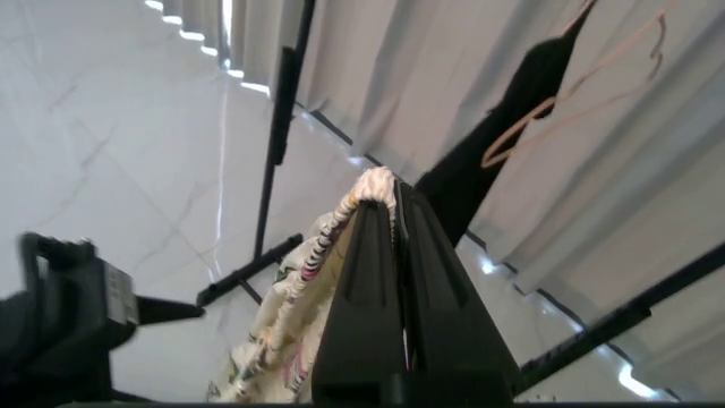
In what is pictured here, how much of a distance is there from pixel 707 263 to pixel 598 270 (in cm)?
95.5

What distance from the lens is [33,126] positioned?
1343 mm

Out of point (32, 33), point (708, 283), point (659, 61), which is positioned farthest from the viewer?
point (32, 33)

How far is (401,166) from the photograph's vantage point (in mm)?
1669

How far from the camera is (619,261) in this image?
121.7 cm

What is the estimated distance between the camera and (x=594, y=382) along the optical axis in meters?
1.27

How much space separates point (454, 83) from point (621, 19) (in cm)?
51.1

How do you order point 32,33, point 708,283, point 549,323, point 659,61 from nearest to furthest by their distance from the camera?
1. point 659,61
2. point 708,283
3. point 549,323
4. point 32,33

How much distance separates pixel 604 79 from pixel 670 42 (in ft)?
0.51

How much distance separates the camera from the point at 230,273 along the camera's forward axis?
3.755 feet

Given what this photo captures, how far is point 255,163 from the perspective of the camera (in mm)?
1538

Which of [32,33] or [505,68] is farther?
[32,33]

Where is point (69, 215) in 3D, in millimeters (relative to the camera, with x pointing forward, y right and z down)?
(1141, -910, 37)

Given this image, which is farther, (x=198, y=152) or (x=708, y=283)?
(x=198, y=152)

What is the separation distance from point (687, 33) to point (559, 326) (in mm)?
1008

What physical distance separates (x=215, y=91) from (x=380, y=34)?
88.0 cm

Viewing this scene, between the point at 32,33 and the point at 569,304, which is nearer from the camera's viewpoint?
the point at 569,304

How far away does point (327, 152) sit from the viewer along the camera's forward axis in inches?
67.58

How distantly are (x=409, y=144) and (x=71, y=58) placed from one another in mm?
1592

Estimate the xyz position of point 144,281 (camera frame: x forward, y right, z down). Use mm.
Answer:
(1069, -631, 227)

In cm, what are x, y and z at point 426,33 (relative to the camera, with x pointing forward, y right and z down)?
(131.9, 24.0, -61.4)

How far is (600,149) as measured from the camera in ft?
3.61

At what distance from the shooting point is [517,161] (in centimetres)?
130.8
